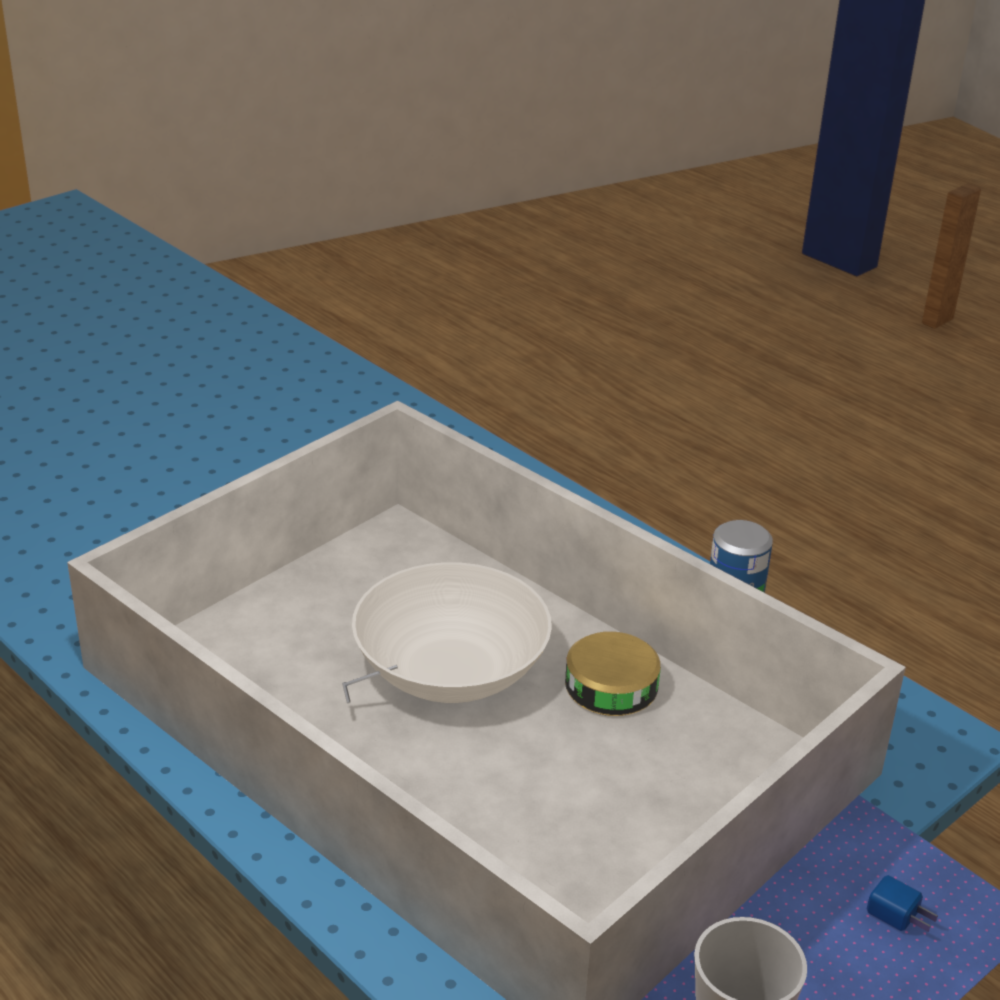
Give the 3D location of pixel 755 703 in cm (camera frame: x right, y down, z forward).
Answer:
(23.0, 18.3, 141.0)

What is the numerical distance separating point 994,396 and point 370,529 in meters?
1.886

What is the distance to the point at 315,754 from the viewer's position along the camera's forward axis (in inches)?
47.19

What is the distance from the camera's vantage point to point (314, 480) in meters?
1.554

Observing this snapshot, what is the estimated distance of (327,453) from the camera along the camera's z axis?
155.2cm

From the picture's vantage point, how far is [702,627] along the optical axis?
1.419 m

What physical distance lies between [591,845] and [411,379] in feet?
6.341

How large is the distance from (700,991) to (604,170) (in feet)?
10.191

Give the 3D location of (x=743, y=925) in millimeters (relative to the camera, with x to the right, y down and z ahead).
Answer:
(169, 296, 1091)

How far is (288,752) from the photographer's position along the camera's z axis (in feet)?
4.028

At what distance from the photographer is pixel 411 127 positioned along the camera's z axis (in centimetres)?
360.3

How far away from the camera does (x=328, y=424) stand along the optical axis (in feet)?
5.924

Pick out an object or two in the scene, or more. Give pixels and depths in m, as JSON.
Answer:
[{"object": "bowl", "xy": [451, 630], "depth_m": 1.485}, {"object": "can", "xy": [612, 673], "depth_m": 1.396}]

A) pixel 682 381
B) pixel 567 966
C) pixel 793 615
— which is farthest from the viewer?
pixel 682 381

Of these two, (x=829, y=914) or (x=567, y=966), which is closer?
(x=567, y=966)

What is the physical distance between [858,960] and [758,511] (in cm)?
162.4

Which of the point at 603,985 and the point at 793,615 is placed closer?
the point at 603,985

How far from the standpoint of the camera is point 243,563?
1.526 m
